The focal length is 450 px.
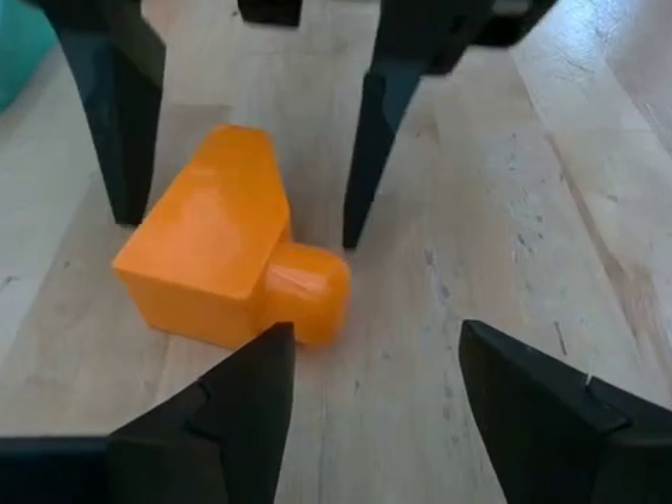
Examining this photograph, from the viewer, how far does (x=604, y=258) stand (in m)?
0.154

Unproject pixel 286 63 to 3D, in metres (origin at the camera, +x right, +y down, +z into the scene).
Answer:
(-0.025, -0.096, 0.232)

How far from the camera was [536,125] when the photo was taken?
0.656ft

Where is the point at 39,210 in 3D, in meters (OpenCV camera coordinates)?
(-0.110, -0.015, 0.167)

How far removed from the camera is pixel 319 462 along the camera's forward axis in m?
0.113

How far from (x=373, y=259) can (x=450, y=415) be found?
0.182 ft

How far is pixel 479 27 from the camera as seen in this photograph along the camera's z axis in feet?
0.427

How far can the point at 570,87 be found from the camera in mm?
218

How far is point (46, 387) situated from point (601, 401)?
134mm

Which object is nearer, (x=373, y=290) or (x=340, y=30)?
(x=373, y=290)

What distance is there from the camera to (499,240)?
0.521 ft

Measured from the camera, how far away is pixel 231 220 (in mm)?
123

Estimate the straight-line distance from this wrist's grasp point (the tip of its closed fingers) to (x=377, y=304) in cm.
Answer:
3.3

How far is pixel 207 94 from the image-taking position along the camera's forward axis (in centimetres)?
21.5

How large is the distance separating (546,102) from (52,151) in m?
0.220

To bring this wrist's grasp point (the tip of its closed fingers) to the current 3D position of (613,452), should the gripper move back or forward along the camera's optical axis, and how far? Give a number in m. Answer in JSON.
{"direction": "back", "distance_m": 0.054}

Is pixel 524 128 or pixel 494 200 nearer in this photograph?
pixel 494 200

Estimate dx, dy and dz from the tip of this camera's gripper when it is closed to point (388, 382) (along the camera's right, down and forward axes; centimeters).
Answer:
(0.5, 1.6, 1.6)

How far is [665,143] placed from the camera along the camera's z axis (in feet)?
0.631

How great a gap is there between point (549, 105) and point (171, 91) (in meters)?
0.177

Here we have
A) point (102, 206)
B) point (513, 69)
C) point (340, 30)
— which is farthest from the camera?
point (340, 30)

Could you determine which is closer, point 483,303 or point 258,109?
point 483,303

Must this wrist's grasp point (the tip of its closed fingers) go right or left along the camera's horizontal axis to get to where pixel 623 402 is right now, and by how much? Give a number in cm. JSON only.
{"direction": "right", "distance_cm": 3.2}

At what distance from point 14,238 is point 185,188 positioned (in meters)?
0.078

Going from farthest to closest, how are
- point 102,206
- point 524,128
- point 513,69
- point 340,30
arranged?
1. point 340,30
2. point 513,69
3. point 524,128
4. point 102,206

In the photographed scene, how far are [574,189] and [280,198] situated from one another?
0.117m

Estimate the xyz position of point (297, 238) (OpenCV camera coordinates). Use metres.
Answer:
(-0.013, -0.005, 0.159)
